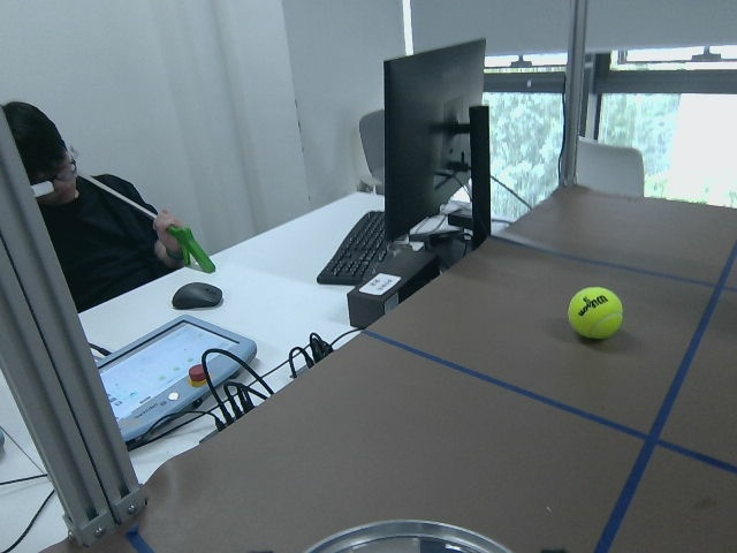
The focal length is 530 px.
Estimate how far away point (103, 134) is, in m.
2.29
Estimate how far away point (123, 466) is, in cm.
49.9
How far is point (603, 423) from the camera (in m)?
0.58
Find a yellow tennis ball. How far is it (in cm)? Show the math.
Pixel: (594, 308)
Opposite edges: (595, 287), (595, 338)
Apparent size = 338 - 287 = 51 px
True size ~ 6.7 cm
Depth = focal length * true size / apparent size = 530 * 6.7 / 51 = 69.6 cm
